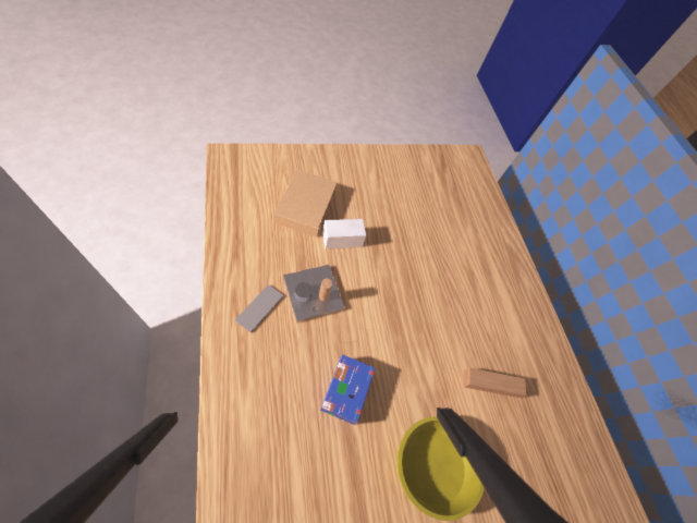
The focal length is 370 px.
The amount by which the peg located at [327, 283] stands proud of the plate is 4.4 cm.
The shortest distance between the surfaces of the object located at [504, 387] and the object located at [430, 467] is 5.9 cm.
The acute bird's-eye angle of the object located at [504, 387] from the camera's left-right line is 9 deg.
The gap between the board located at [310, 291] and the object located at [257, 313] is 0.8 cm.
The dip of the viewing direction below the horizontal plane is 59 deg.
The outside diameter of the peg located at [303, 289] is 2.4 cm.
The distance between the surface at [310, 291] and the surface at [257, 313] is 8.0 cm.
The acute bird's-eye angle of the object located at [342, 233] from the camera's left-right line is 9 deg.
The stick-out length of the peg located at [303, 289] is 1.5 cm.
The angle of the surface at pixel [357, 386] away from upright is 90 deg.
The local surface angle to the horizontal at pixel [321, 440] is 0 deg.
